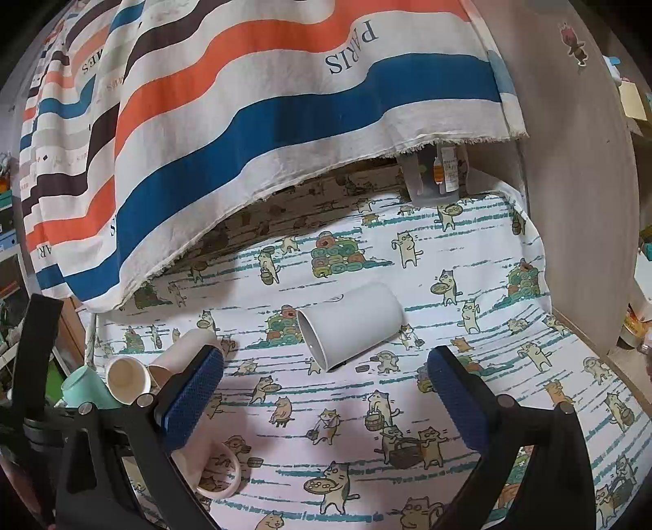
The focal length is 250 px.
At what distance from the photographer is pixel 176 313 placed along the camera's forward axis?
1.330 feet

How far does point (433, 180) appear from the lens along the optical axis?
11.15 inches

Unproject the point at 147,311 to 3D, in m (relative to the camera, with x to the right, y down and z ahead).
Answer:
(-0.365, 0.073, 0.413)

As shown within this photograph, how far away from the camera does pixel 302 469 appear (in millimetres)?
165

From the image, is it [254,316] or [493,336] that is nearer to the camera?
[493,336]

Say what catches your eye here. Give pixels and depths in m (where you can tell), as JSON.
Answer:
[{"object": "wooden panel", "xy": [571, 204]}, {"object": "white cup", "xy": [351, 326], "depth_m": 0.267}, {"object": "striped cloth", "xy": [245, 122], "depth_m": 0.235}]

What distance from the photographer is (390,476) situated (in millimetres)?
141

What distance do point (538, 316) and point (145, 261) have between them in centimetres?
53.8

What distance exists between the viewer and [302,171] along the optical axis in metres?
0.27

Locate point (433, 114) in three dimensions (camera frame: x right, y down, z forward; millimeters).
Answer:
(117, -174, 212)

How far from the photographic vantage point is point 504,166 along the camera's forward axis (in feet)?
0.95

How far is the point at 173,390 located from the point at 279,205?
44.7cm

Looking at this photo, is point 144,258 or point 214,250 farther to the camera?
point 214,250

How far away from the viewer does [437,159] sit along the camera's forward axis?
10.49 inches

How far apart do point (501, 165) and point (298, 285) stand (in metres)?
0.37

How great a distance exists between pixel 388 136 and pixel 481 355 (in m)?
0.28

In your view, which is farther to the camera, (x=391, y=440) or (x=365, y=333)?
(x=365, y=333)

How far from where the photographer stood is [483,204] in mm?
290
